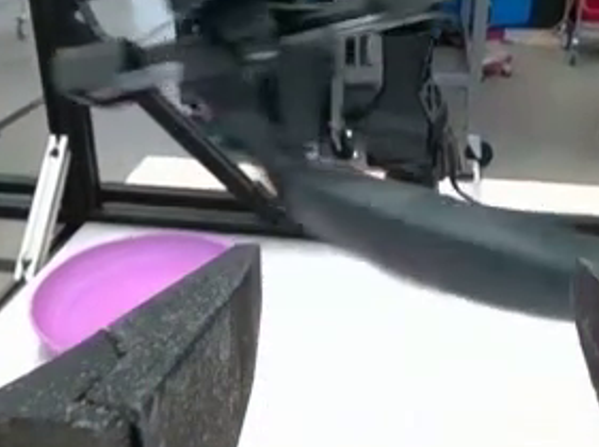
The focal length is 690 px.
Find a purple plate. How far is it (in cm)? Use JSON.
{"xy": [107, 282], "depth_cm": 63.5}
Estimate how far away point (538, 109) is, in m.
3.411
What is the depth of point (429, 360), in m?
0.559
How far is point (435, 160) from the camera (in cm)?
68.6
